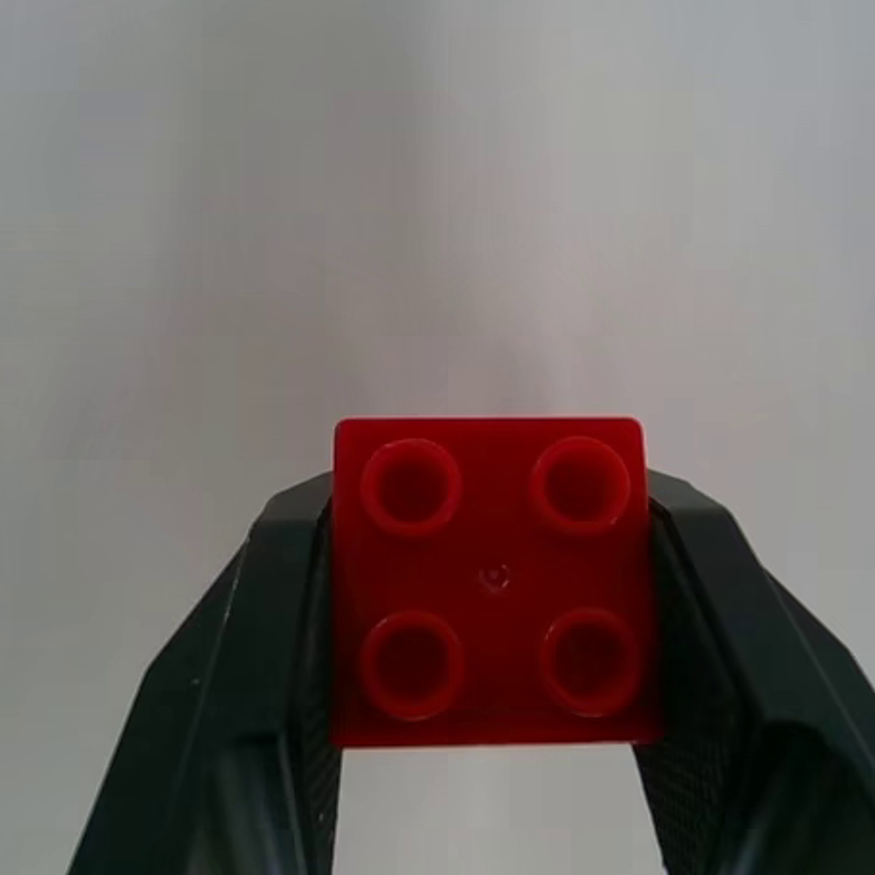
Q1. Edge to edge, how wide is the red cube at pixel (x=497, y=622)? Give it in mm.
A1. It's about 31 mm across.

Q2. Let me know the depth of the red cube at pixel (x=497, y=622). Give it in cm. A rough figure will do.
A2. Approximately 7 cm.

